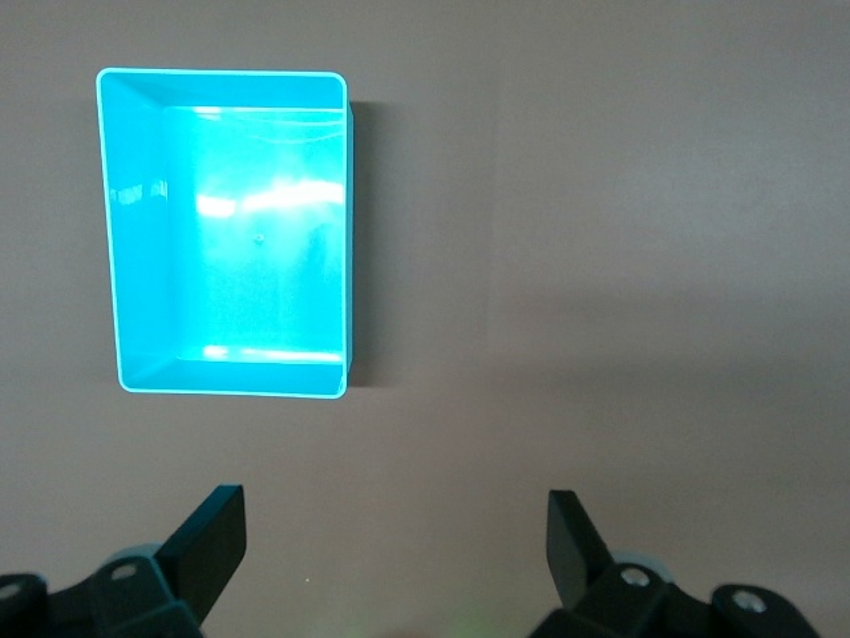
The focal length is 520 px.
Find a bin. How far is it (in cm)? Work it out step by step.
Pixel: (122, 238)
Opposite edges: (222, 394), (225, 71)
Size in the image = sqrt((225 - 222)^2 + (394 - 71)^2) = 323 px
Physical size ≈ 31.2 cm
Depth = focal length * physical size / size in the image = 520 * 31.2 / 323 = 50.2 cm
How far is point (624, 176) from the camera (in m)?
0.590
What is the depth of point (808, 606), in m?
0.676
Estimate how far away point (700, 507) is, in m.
0.654
